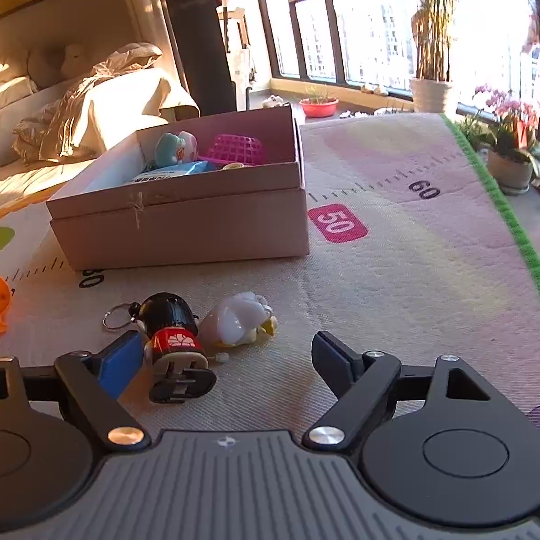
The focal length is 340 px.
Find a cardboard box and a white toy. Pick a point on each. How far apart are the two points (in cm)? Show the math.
Cardboard box: at (248, 213), depth ≈ 21.9 cm
White toy: at (243, 318), depth ≈ 16.9 cm
Difference in the image plane ≈ 5.9 cm
Depth difference = 21.9 - 16.9 = 5.0 cm
Straight-line distance = √(difference in the image plane² + depth difference²) = √(5.9² + 5.0²) = 7.7 cm
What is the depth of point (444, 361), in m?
0.078
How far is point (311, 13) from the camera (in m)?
2.693
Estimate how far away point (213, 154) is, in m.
0.335
